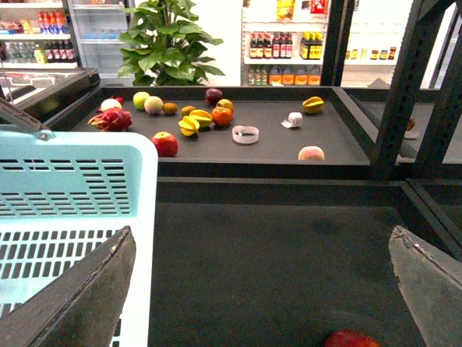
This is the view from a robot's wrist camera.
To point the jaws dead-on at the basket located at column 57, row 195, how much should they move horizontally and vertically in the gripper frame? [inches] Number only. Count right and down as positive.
(-10, 7)
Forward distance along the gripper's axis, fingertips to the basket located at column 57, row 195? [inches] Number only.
11
